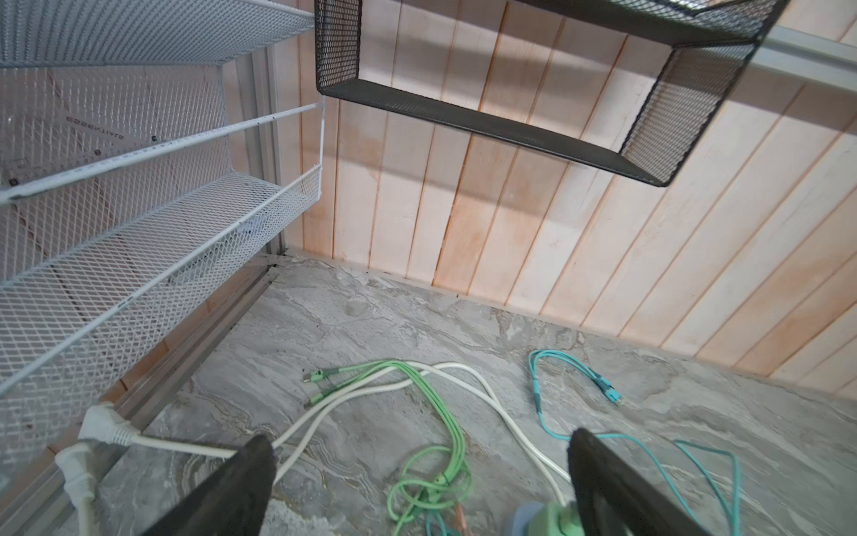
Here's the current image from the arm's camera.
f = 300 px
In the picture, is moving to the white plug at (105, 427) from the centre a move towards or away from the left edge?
Towards

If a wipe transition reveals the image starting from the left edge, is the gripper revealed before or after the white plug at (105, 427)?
After

